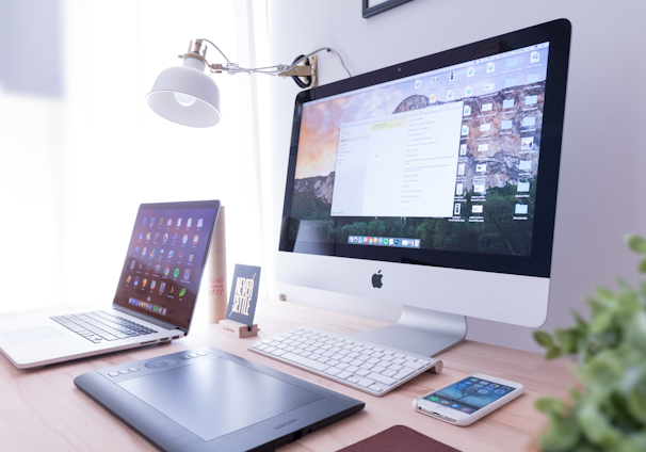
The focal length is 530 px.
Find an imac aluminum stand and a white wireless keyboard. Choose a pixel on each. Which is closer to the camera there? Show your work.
Imac aluminum stand: pixel (420, 332), depth ≈ 76.4 cm
White wireless keyboard: pixel (345, 358), depth ≈ 63.9 cm
Compare the depths: 63.9 < 76.4
Answer: white wireless keyboard
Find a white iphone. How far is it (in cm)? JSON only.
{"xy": [468, 399], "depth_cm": 53.9}
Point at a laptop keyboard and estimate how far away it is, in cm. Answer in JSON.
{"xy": [101, 326], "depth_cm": 78.9}
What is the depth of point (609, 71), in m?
0.694
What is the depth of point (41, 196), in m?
1.090
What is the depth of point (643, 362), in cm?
23.1
